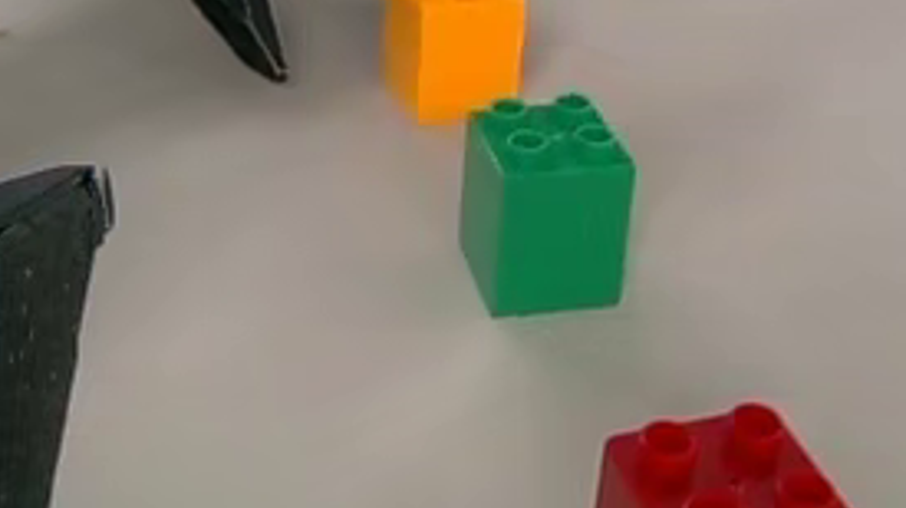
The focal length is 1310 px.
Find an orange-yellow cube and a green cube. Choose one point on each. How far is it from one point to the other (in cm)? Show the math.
Orange-yellow cube: pixel (456, 14), depth ~ 36.1 cm
Green cube: pixel (551, 173), depth ~ 28.2 cm
Offset in the image plane ~ 4.5 cm
Depth offset = 36.1 - 28.2 = 7.9 cm
Total distance = sqrt(offset in the image plane**2 + depth offset**2) = sqrt(4.5**2 + 7.9**2) = 9.1 cm
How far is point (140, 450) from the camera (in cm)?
25.2
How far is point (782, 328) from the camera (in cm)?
29.9
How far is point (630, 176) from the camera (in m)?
0.287
